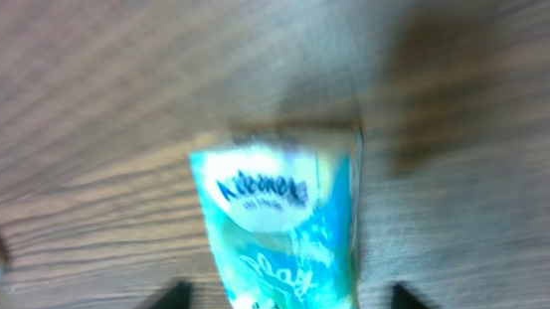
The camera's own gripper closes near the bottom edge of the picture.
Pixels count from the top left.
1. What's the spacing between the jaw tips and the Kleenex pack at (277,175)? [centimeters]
Close to 3.6cm.
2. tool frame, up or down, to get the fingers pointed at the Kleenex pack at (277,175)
Shift up.
